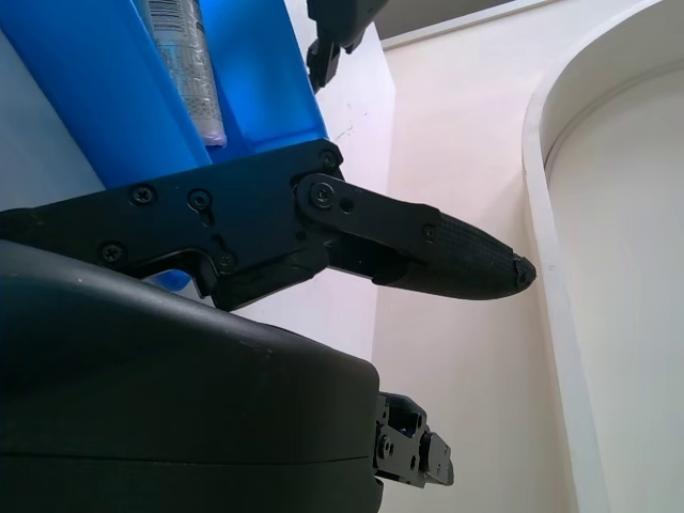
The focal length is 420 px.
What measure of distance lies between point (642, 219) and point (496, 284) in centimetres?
45.4

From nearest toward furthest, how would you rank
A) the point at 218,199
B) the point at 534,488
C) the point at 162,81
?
the point at 218,199 → the point at 162,81 → the point at 534,488

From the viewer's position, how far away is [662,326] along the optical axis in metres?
0.400

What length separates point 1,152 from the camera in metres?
0.148

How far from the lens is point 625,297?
425mm

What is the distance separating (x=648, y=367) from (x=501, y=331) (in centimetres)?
13.3

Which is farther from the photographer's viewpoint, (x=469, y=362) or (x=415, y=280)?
(x=469, y=362)

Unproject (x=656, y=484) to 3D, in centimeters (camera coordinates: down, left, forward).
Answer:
(19.2, -25.9, 35.2)

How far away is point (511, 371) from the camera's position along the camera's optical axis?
41.8 centimetres

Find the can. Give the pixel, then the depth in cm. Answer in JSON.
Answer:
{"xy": [183, 55], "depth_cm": 17.5}

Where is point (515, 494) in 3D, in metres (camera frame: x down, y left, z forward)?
(0.211, -0.147, 0.371)

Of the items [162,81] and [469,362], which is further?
[469,362]

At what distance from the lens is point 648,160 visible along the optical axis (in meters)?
0.483

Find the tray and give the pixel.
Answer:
(75,63)

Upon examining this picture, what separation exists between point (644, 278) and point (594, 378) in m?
0.118

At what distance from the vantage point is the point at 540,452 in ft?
1.234

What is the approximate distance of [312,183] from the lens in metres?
0.086

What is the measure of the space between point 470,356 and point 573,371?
0.142m

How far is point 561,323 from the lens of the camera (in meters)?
0.325
